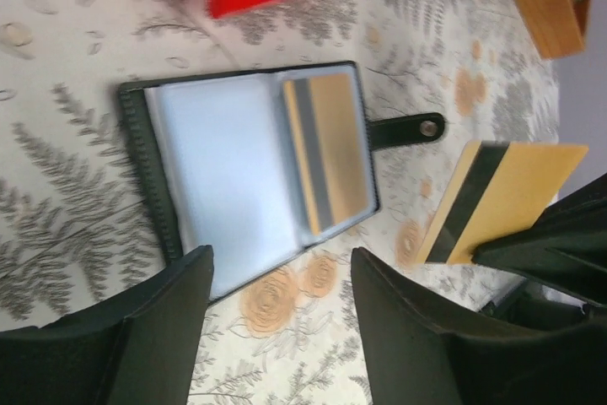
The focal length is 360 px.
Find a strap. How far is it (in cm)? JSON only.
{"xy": [410, 130], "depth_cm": 25.0}
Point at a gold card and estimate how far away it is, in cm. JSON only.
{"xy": [510, 176], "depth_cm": 16.5}
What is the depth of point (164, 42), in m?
0.16
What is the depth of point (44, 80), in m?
0.13
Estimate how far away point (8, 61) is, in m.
0.12
